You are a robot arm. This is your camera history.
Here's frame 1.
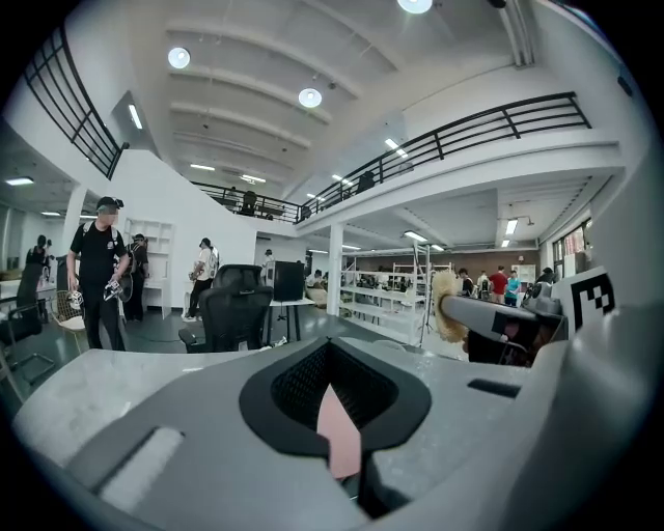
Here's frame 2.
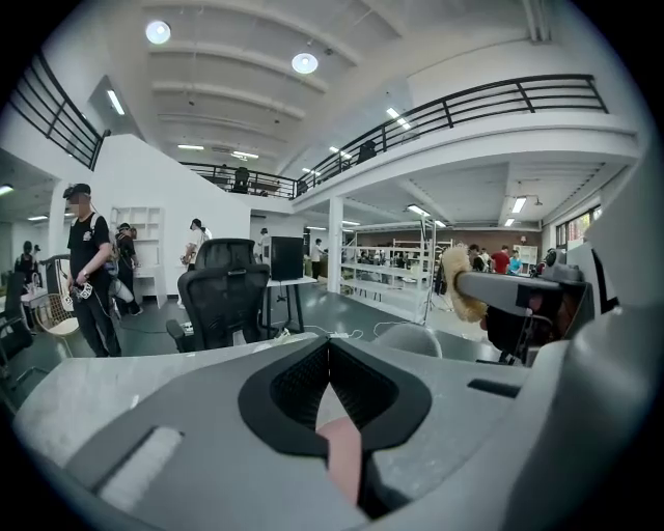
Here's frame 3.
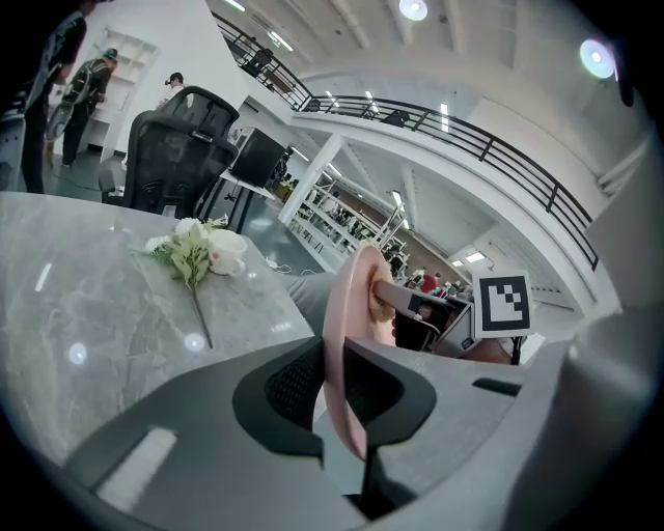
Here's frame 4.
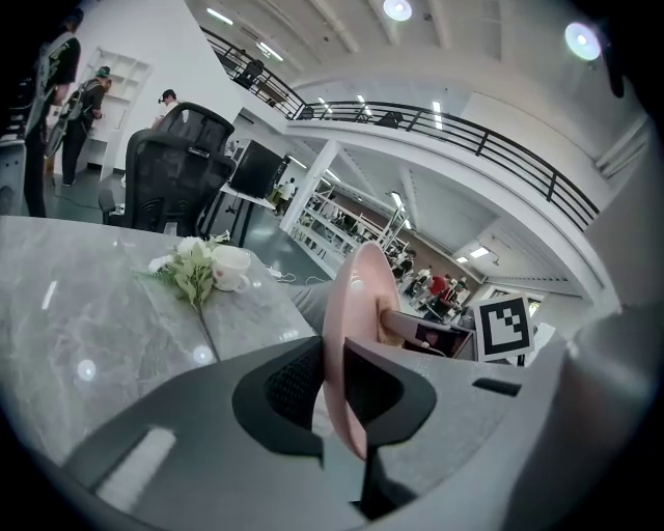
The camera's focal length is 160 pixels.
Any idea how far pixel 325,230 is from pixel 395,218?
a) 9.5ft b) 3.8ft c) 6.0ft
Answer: c
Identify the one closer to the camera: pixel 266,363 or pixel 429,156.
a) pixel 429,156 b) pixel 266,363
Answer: b
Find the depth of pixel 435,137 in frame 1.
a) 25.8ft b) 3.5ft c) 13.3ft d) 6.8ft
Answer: d
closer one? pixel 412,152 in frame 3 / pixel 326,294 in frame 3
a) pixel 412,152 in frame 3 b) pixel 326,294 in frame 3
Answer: b
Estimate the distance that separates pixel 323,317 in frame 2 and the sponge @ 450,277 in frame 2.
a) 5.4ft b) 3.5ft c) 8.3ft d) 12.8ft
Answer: c
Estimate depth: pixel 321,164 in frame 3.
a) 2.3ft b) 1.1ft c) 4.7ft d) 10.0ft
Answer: d
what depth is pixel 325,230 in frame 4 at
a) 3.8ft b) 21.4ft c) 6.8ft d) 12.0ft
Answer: d
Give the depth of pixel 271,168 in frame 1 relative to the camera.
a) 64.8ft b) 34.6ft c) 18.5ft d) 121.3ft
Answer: c
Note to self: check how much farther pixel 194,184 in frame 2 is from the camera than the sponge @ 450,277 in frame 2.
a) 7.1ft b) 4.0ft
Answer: a
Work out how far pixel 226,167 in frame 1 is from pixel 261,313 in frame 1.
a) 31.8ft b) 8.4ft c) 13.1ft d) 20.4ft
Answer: d
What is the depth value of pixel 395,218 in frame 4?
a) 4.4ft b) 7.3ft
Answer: b
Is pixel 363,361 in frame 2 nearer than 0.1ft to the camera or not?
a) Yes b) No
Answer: b
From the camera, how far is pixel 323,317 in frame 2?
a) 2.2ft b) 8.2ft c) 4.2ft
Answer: b
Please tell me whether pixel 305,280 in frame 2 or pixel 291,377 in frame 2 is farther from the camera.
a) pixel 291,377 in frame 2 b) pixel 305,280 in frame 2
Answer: b
